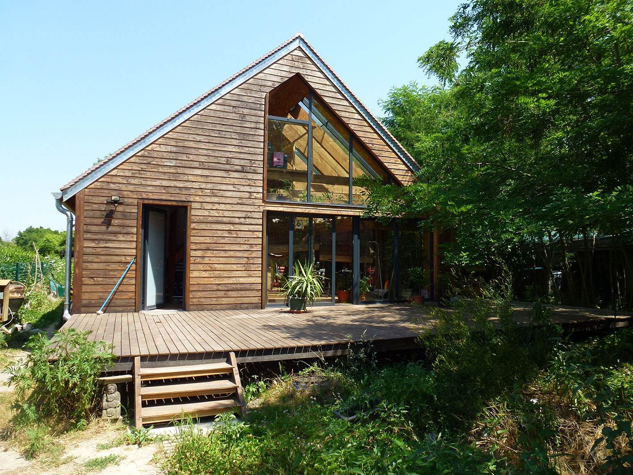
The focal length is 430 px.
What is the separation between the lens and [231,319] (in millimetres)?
7270

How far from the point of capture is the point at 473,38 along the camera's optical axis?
9508mm

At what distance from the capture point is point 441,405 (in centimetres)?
390

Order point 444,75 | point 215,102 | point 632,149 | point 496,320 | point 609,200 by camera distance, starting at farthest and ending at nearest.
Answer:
point 444,75
point 215,102
point 496,320
point 632,149
point 609,200

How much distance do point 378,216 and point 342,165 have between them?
1.42 meters

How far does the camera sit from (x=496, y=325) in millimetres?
6562

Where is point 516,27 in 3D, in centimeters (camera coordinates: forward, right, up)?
(782, 368, 386)

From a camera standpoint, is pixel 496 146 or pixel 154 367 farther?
pixel 496 146

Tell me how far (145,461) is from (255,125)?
7.07 meters

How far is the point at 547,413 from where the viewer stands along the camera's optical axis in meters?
3.24

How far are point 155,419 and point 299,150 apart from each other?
6607 mm

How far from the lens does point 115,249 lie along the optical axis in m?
7.92

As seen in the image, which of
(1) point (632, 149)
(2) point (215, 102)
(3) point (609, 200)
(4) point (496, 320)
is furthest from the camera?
(2) point (215, 102)

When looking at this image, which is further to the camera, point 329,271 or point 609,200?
point 329,271

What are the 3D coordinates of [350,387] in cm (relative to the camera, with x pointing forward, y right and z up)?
(455, 37, -161)

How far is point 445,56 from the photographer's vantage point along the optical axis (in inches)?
403

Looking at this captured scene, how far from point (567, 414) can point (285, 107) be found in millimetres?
7850

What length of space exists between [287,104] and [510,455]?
26.7ft

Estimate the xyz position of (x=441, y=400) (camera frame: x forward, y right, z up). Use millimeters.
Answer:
(3914, 1152, -1497)

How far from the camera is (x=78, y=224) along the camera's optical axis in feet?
25.1

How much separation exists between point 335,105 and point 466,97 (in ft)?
11.0

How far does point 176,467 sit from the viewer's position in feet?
10.0

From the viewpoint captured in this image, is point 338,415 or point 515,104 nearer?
point 338,415
